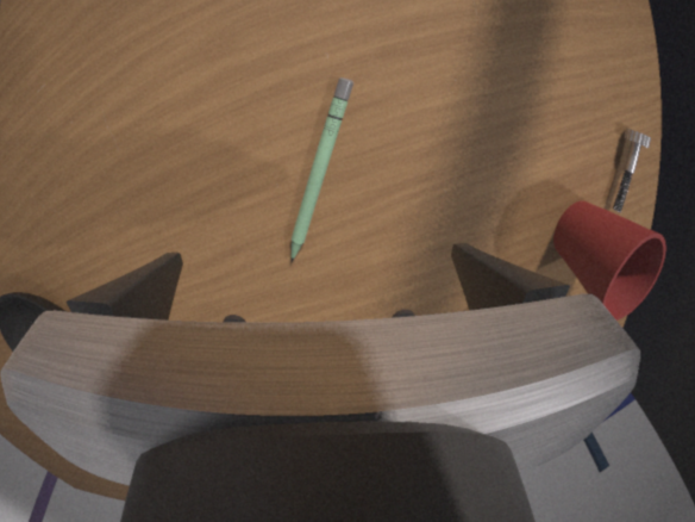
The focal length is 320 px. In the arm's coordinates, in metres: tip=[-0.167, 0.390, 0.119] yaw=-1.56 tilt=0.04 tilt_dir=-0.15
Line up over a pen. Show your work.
Pen: at (320, 162)
Going straight down, the gripper lands at: (313, 186)
Error right in the image ~ 0.004 m
Error up in the image ~ 0.014 m
Image right, in the arm's axes = (cos(yaw), sin(yaw)) = (cos(-1.56), sin(-1.56)) = (0.011, -1.000)
Image up, in the arm's axes = (-sin(yaw), cos(yaw)) = (1.000, 0.011)
Move = error right * image right + error up * image up = 0.004 * (0.011, -1.000) + 0.014 * (1.000, 0.011) = (0.014, -0.004) m
Goal = tip + move = (-0.167, 0.390) + (0.014, -0.004) = (-0.153, 0.386) m
Distance to move = sqrt(0.014**2 + (-0.004)**2) = 0.015 m
Already lined up (within 0.02 m)? 0.015 < 0.02, so yes
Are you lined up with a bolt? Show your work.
Bolt: at (630, 166)
Going straight down, the gripper lands at: (313, 186)
Error right in the image ~ 0.249 m
Error up in the image ~ 0.026 m
Image right, in the arm's axes = (cos(yaw), sin(yaw)) = (cos(-1.56), sin(-1.56)) = (0.011, -1.000)
Image up, in the arm's axes = (-sin(yaw), cos(yaw)) = (1.000, 0.011)
Move = error right * image right + error up * image up = 0.249 * (0.011, -1.000) + 0.026 * (1.000, 0.011) = (0.029, -0.249) m
Goal = tip + move = (-0.167, 0.390) + (0.029, -0.249) = (-0.138, 0.141) m
Distance to move = sqrt(0.029**2 + (-0.249)**2) = 0.251 m
Lined up (within 0.02 m)? 0.251 >= 0.02, so no
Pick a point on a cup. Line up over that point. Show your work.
Cup: at (605, 253)
Going straight down, the gripper lands at: (313, 186)
Error right in the image ~ 0.183 m
Error up in the image ~ -0.023 m
Image right, in the arm's axes = (cos(yaw), sin(yaw)) = (cos(-1.56), sin(-1.56)) = (0.011, -1.000)
Image up, in the arm's axes = (-sin(yaw), cos(yaw)) = (1.000, 0.011)
Move = error right * image right + error up * image up = 0.183 * (0.011, -1.000) + (-0.023) * (1.000, 0.011) = (-0.021, -0.183) m
Goal = tip + move = (-0.167, 0.390) + (-0.021, -0.183) = (-0.188, 0.207) m
Distance to move = sqrt((-0.021)**2 + (-0.183)**2) = 0.184 m
Already lined up (within 0.02 m)? 0.184 >= 0.02, so no
